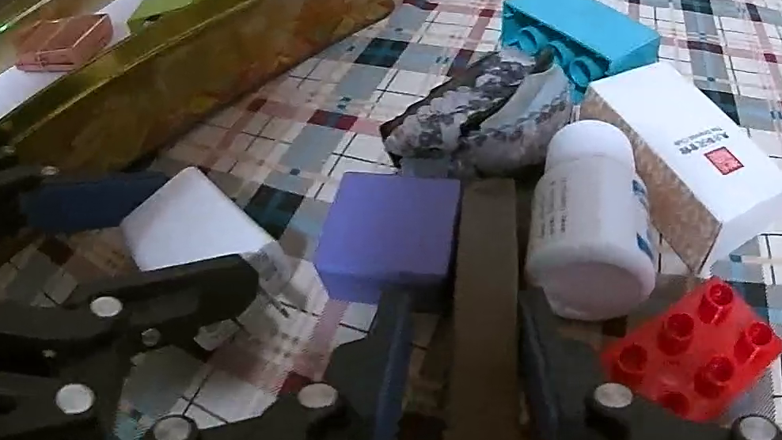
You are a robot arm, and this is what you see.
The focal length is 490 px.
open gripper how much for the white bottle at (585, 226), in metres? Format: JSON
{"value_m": 0.033}

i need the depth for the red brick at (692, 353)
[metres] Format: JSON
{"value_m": 0.104}

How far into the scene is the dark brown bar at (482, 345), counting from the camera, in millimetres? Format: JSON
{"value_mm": 105}

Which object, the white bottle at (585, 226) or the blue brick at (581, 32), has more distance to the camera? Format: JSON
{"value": "blue brick"}

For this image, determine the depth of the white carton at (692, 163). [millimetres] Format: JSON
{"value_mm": 142}

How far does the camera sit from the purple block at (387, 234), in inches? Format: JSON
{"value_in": 5.4}

